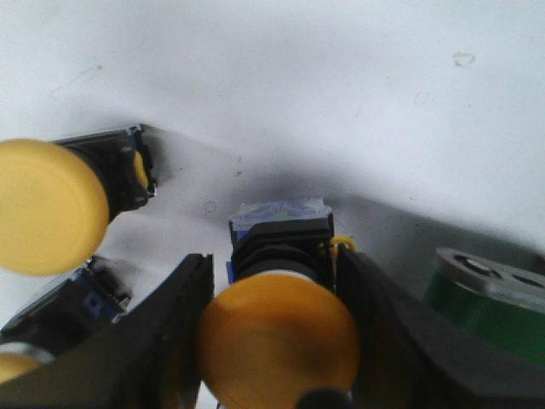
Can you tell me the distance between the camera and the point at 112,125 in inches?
7.13

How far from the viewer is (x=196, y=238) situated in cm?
19.5

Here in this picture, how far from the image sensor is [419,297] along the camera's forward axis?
20.7cm

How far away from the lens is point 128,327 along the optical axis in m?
0.080

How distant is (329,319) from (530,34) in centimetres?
16.3

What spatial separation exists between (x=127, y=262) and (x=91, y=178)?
0.092 meters

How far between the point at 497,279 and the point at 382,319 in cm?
6.8

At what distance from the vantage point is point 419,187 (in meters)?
0.195

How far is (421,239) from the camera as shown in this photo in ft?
0.657

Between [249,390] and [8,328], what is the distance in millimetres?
103

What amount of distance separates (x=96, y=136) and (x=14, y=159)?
4.3 centimetres

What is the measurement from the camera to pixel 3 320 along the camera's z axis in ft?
0.653

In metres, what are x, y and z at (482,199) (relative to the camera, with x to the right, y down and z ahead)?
(0.098, 0.007, 0.197)

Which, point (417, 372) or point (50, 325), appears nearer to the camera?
point (417, 372)

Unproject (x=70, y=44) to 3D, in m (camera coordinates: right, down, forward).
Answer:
(-0.083, -0.057, 0.172)

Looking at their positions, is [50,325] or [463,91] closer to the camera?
[50,325]

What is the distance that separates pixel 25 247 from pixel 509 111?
19.6 centimetres

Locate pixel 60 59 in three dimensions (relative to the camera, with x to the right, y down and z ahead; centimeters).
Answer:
(-8.7, -5.2, 17.3)

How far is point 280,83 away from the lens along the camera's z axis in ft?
0.592

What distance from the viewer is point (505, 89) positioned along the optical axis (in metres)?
0.187

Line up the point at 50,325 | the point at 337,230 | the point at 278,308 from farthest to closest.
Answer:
the point at 337,230 → the point at 50,325 → the point at 278,308

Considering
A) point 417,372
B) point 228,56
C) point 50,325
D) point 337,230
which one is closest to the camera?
point 417,372

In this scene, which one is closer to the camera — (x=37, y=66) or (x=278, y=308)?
(x=278, y=308)
